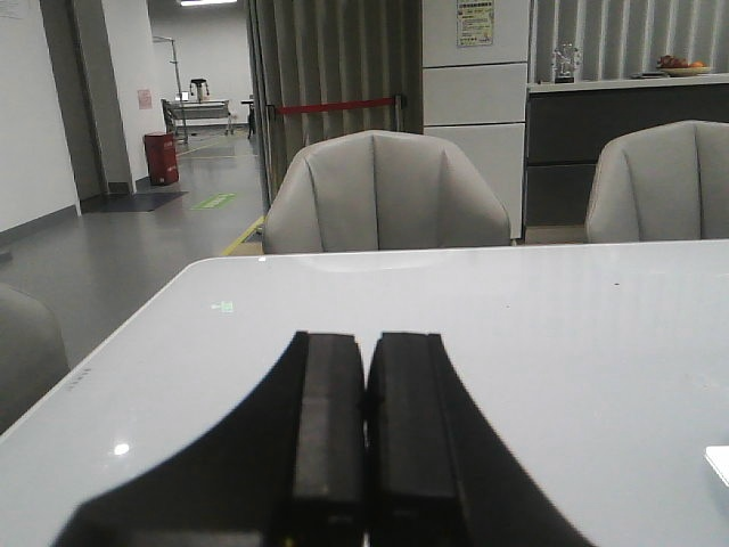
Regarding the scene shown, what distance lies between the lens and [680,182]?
1.06 metres

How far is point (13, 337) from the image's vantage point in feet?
2.19

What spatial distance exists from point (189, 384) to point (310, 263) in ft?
1.22

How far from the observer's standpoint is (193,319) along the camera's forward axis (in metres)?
0.69

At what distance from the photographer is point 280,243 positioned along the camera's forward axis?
107.8 cm

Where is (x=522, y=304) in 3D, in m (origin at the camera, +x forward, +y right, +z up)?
(0.687, 0.192, -0.069)

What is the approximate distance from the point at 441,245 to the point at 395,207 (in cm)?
12.8

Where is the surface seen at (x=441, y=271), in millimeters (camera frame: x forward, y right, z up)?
(818, 111, -35)

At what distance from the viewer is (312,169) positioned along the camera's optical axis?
1.16 m

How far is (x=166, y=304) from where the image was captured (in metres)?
0.74

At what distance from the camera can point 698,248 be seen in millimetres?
859

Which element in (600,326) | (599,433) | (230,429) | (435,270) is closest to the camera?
(230,429)

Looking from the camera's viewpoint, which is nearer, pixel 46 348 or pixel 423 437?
pixel 423 437

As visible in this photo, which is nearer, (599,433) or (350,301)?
(599,433)

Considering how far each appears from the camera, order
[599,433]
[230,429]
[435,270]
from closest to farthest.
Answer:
[230,429], [599,433], [435,270]

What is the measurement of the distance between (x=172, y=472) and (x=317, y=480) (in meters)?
0.02

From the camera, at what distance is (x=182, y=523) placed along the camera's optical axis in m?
0.06

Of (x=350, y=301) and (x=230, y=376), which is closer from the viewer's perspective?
(x=230, y=376)

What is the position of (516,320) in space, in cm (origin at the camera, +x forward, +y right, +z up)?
(64.1, 17.3, -8.3)

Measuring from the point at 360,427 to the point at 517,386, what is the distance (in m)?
0.45

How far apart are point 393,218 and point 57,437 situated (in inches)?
32.67

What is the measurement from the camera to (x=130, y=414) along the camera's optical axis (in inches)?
19.51

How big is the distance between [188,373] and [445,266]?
42.4cm
